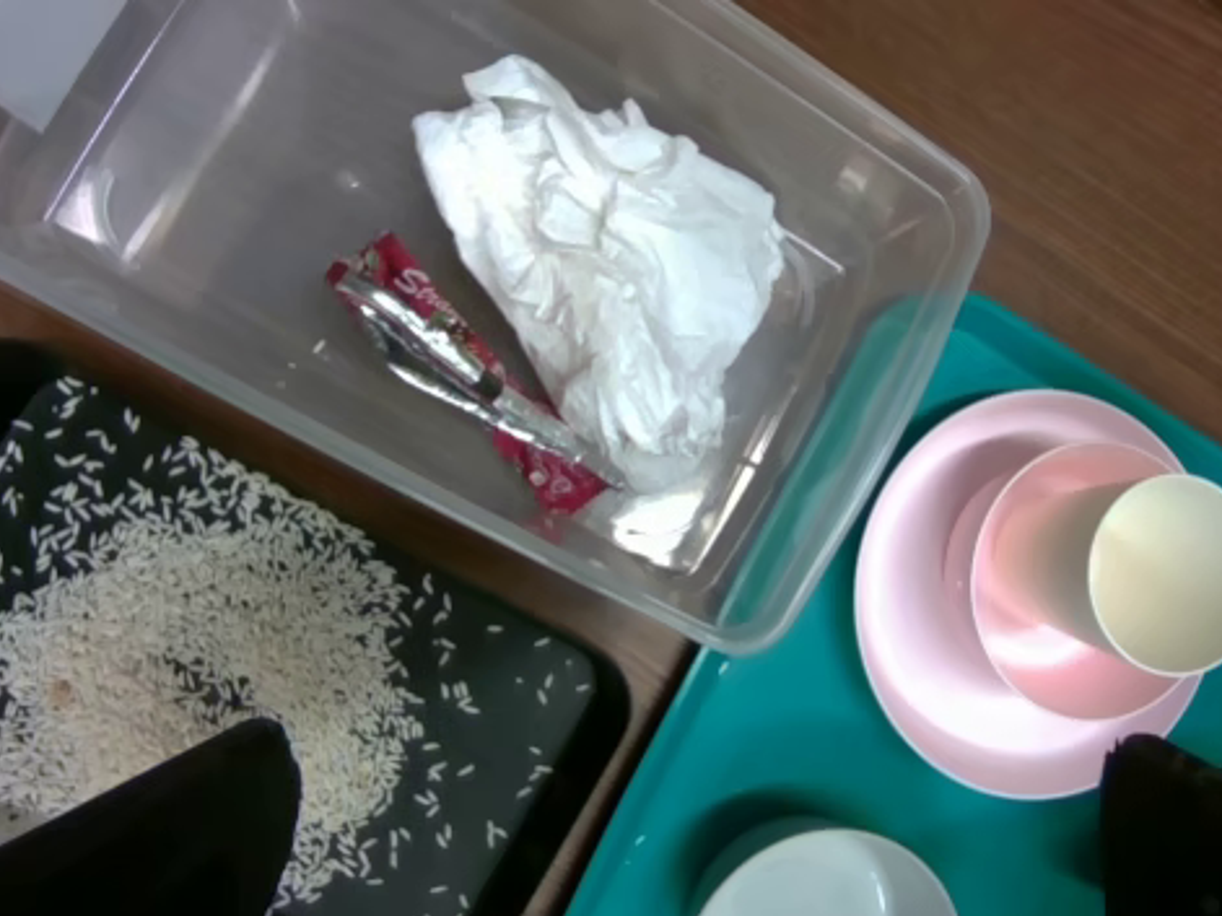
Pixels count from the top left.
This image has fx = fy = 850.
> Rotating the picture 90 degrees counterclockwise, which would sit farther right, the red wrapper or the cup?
the cup
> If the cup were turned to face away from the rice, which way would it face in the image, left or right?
right
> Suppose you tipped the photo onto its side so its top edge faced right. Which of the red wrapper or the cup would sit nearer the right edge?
the red wrapper
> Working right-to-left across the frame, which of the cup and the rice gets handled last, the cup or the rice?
the rice
